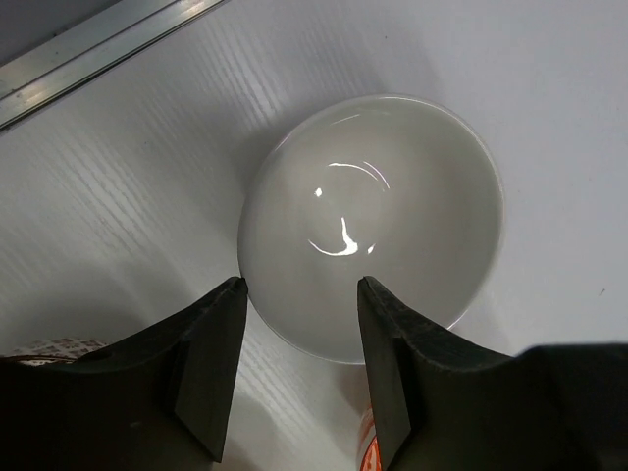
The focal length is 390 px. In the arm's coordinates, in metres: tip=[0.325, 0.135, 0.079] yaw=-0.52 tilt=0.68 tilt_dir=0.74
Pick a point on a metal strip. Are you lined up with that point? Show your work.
Metal strip: at (114, 34)
Going straight down, the gripper lands at: (284, 254)
Gap right in the image ≈ -0.070 m
Gap up in the image ≈ 0.100 m
Image right, in the arm's axes = (cos(yaw), sin(yaw)) = (cos(-0.52), sin(-0.52)) = (0.868, -0.497)
Image up, in the arm's axes = (-sin(yaw), cos(yaw)) = (0.497, 0.868)
Move = gap right × image right + gap up × image up = -0.070 × (0.868, -0.497) + 0.100 × (0.497, 0.868) = (-0.011, 0.122) m
Goal = tip + move = (0.325, 0.135) + (-0.011, 0.122) = (0.314, 0.257) m
Distance to move = √((-0.011)² + 0.122²) = 0.122 m
Lined up (within 0.02 m)? 0.122 ≥ 0.02, so no
